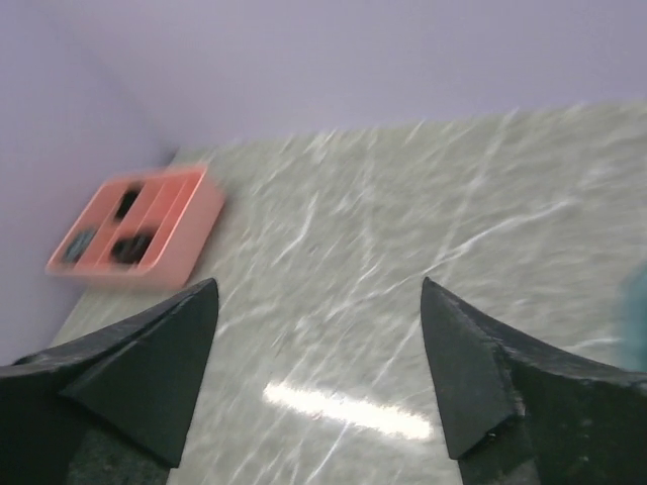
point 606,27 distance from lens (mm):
518
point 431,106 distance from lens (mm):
696
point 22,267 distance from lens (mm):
753
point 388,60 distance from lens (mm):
649
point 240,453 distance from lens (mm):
488
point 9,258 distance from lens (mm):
736
